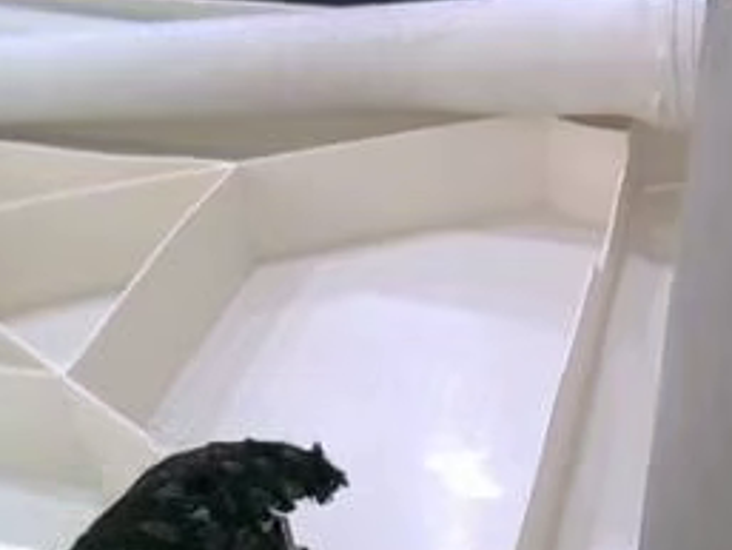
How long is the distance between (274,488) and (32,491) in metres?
0.157

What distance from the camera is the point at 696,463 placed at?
72 mm

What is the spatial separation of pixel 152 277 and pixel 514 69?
0.361 ft

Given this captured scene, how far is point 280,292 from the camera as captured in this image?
0.983 ft

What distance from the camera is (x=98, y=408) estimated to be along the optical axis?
0.759 ft

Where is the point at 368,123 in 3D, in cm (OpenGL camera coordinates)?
(0.2, 4.2, -33.5)

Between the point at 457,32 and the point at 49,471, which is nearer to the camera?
the point at 49,471

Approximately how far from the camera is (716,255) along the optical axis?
6.8 centimetres

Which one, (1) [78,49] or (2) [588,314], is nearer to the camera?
(2) [588,314]

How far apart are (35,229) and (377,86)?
0.096m

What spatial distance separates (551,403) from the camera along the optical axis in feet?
0.789

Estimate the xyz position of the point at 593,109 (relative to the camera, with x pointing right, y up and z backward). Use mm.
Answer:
(61, 44, -308)

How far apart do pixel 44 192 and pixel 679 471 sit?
0.936ft

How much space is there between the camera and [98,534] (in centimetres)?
8.1

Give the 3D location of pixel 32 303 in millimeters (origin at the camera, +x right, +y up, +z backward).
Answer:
(-85, -8, -315)

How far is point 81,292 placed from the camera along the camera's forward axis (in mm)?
314

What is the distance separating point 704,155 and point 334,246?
0.247 meters

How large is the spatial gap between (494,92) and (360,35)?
1.99 inches

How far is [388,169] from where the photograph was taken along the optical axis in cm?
31.7

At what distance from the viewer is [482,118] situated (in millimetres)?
322
